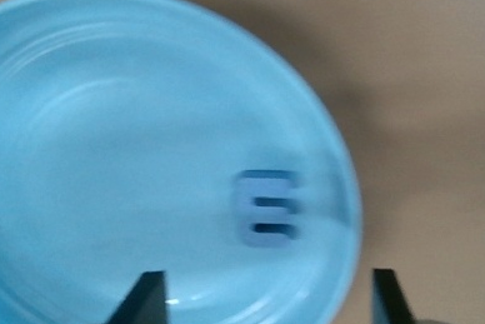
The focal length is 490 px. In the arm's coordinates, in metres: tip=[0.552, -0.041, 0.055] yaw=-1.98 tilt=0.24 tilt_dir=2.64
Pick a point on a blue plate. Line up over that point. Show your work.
Blue plate: at (98, 135)
Where the gripper would land: (279, 207)
Gap right in the image: about -0.078 m
Gap up in the image: about 0.034 m
Image right, in the arm's axes = (cos(yaw), sin(yaw)) = (cos(-1.98), sin(-1.98)) = (-0.398, -0.917)
Image up, in the arm's axes = (-sin(yaw), cos(yaw)) = (0.917, -0.398)
Move = gap right * image right + gap up * image up = -0.078 * (-0.398, -0.917) + 0.034 * (0.917, -0.398) = (0.062, 0.058) m
Target = tip + move = (0.552, -0.041) + (0.062, 0.058) = (0.614, 0.017) m
Distance to move = sqrt(0.062^2 + 0.058^2) = 0.085 m
Lined up before moving (within 0.02 m)? 0.085 >= 0.02, so no
